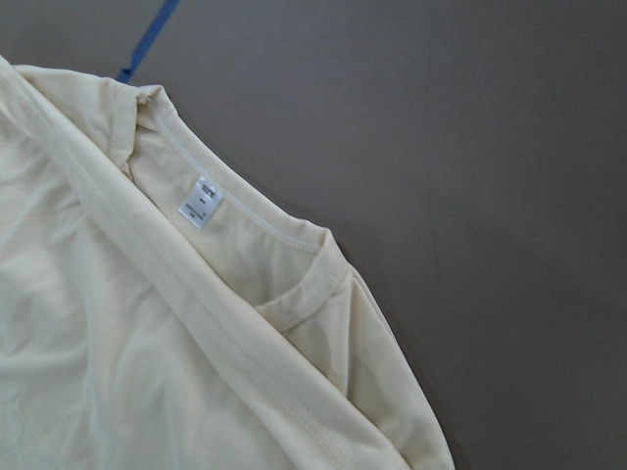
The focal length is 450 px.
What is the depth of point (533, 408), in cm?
20.6
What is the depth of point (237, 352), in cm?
25.2
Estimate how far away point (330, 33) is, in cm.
25.3
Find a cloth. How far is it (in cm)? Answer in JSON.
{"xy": [168, 343], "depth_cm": 27.2}
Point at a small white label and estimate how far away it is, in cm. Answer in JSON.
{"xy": [203, 200], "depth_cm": 27.1}
